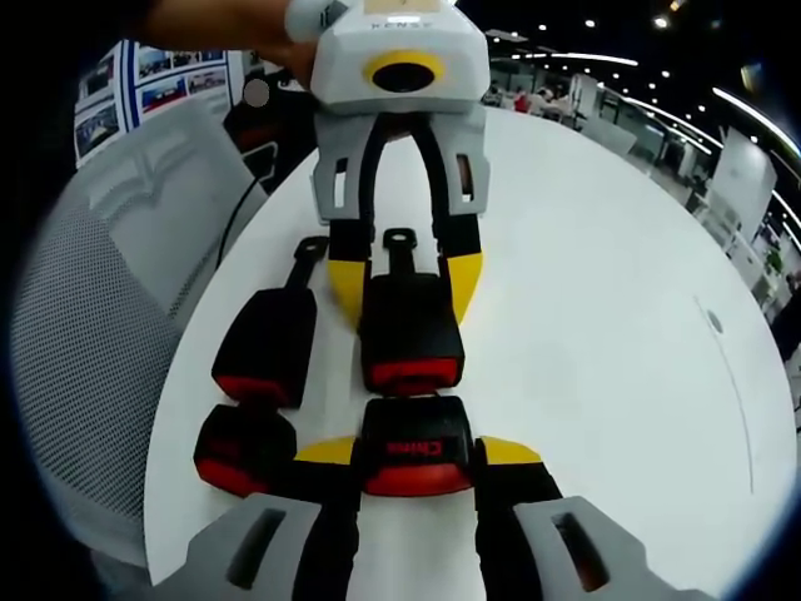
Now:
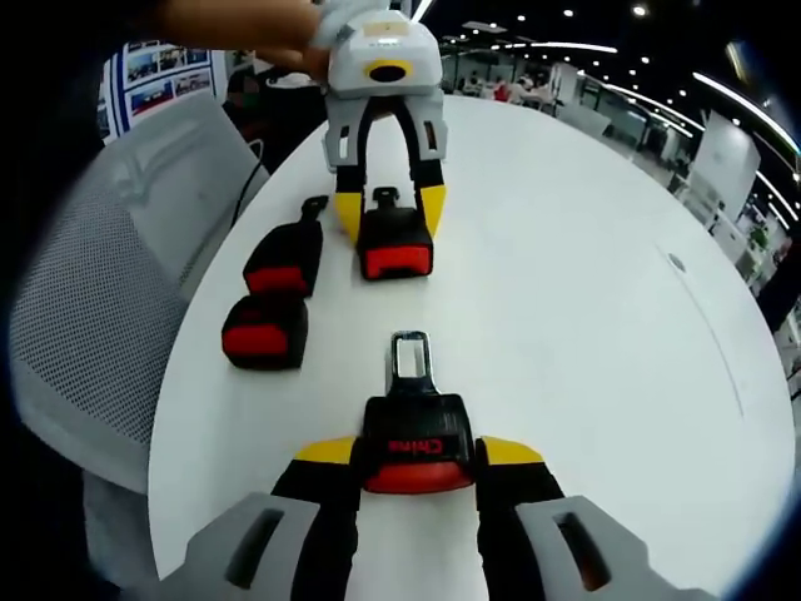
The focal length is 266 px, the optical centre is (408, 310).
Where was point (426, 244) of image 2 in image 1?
[454, 356]
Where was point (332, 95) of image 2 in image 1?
[322, 110]
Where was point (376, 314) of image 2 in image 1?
hidden
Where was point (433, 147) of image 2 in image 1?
[468, 192]
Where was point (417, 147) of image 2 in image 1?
[445, 192]
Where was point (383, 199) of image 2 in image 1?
[397, 248]
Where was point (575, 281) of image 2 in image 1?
[620, 374]
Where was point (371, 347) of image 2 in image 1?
hidden
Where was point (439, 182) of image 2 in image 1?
[475, 248]
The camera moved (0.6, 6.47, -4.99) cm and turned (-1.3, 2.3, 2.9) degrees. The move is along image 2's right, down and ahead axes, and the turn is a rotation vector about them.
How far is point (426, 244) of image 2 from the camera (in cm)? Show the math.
Same point in image 1: (454, 356)
Lens distortion: small
With the camera's turn undone = (454, 356) rotated by (1.3, -2.3, -2.9) degrees = (445, 347)
Disparity in y = 347 - 244 = 103 px
Pixels from centre = 347 - 310 = 37 px
Depth = (focal length × move down - pixels from centre × move ahead) / disparity = (266 × 6.47 - 37 × (-4.99)) / 103 = (1721.02 - (-184.63)) / 103 = 1905.65 / 103 = 18.5 cm
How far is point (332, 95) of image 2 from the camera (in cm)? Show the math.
Same point in image 1: (322, 110)
Lens distortion: too large to triangulate
Depth by eye ≈ 15.3 cm
